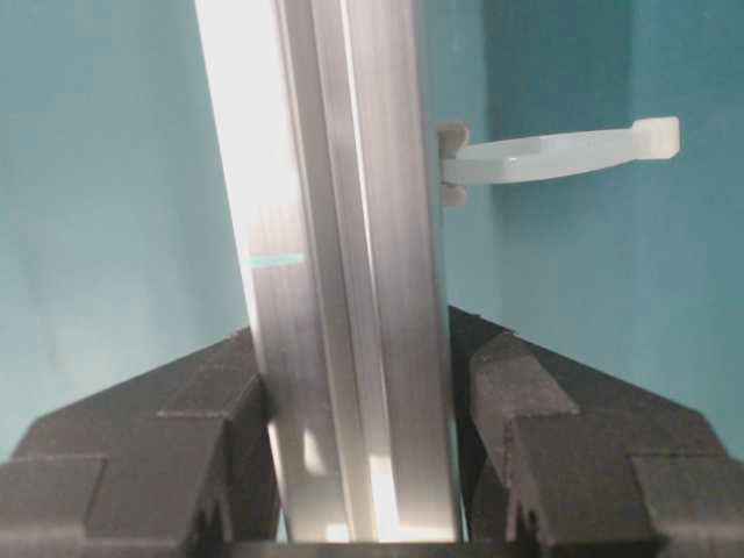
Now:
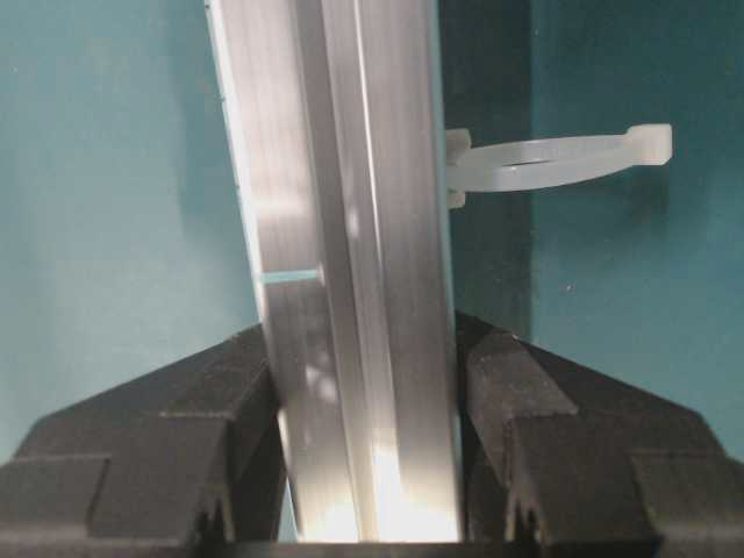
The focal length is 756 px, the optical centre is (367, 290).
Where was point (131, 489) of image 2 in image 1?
on the gripper
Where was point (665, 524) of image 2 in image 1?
on the gripper
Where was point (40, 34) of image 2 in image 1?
out of view
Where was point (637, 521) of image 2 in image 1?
on the gripper
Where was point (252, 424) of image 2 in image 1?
on the gripper
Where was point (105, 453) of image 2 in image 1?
on the gripper
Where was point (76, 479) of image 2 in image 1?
on the gripper
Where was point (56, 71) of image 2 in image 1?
out of view
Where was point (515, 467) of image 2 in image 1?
on the gripper
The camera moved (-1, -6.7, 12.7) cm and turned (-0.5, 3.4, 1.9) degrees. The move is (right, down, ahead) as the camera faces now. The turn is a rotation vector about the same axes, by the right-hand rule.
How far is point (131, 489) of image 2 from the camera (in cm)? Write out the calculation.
In image 1: it moves with the camera, so can't triangulate
Depth ≈ 7.9 cm
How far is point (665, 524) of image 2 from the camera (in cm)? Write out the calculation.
In image 1: it moves with the camera, so can't triangulate
Depth ≈ 7.7 cm
